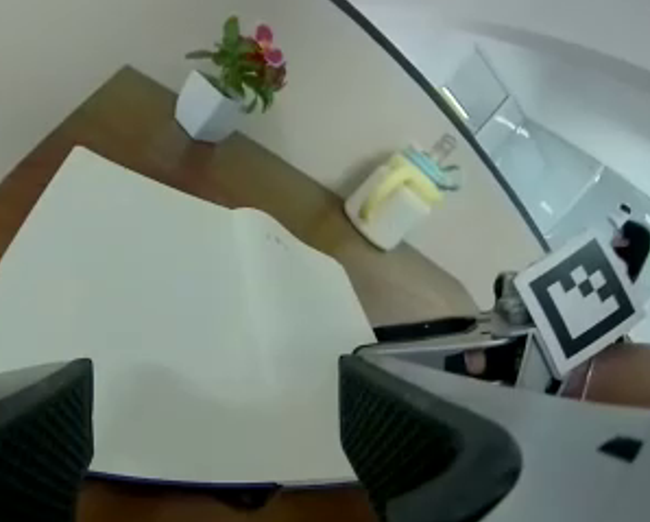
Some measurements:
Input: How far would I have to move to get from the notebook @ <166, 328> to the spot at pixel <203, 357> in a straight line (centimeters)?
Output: Approx. 2.4 cm
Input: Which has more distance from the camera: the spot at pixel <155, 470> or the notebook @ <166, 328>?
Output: The notebook @ <166, 328>
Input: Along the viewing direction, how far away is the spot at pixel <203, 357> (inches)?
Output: Approx. 6.3 in
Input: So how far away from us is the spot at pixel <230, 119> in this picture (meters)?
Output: Approx. 0.355 m
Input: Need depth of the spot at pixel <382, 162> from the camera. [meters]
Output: Approx. 0.628 m
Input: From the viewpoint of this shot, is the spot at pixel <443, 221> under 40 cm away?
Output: Nope
